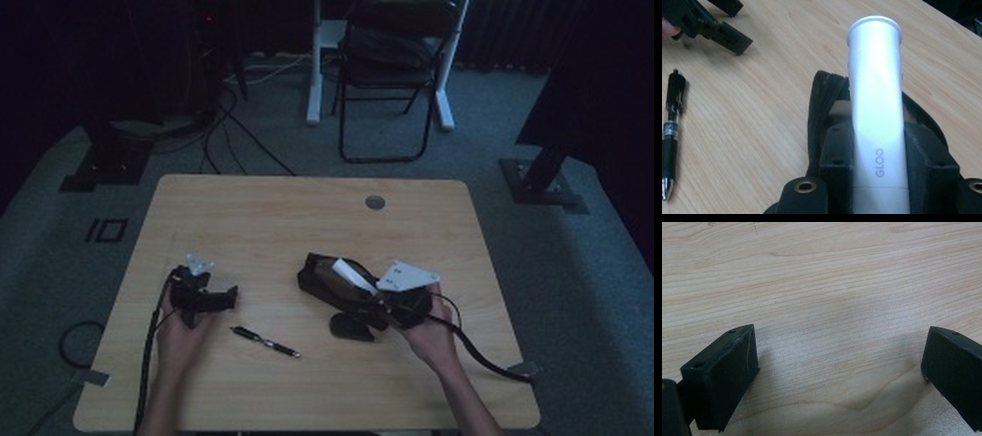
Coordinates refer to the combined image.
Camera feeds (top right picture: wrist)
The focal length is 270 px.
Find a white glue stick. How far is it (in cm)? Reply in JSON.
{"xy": [876, 109], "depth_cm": 11.0}
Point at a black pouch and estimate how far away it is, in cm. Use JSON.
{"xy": [820, 109], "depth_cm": 18.9}
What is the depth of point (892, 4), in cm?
46.4
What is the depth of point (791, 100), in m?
0.288
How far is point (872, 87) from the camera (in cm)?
11.6
